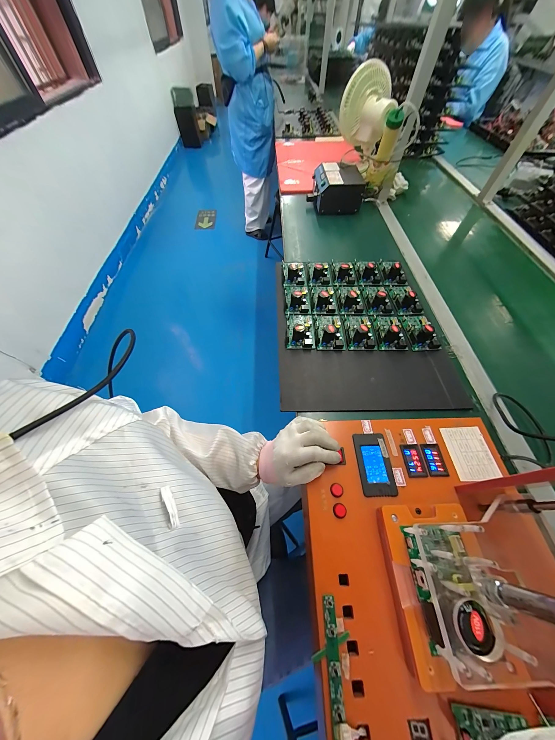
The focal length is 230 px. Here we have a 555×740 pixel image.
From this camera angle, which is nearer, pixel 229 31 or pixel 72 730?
pixel 72 730

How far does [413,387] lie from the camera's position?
52.7 centimetres

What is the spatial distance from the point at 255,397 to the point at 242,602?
8.202 feet

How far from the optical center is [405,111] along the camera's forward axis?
2.574 feet

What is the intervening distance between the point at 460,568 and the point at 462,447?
0.170 metres

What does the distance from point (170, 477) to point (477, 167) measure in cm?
207.5

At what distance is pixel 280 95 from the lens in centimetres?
188.4

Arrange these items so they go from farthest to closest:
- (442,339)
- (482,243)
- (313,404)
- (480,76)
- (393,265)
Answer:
(480,76)
(482,243)
(393,265)
(442,339)
(313,404)

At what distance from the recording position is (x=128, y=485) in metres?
0.205

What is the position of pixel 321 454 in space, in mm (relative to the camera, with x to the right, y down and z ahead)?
(63, 121, 335)

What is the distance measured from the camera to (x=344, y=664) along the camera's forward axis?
0.827ft

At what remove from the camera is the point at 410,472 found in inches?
13.96

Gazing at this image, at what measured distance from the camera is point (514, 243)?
887mm

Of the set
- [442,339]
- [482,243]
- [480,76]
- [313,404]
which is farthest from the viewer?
[480,76]

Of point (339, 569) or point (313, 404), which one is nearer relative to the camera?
point (339, 569)

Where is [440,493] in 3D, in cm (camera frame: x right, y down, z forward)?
(23.4, 17.7, 33.8)

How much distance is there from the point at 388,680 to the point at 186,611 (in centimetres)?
25.4

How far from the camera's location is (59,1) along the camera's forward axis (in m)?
1.443

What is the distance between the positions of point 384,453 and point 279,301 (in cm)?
49.7

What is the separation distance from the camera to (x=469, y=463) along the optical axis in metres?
0.361

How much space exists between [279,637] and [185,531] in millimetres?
385

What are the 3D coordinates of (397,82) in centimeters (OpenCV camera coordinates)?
(58.4, -139.5, 114.1)

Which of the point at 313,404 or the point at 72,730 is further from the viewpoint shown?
the point at 313,404
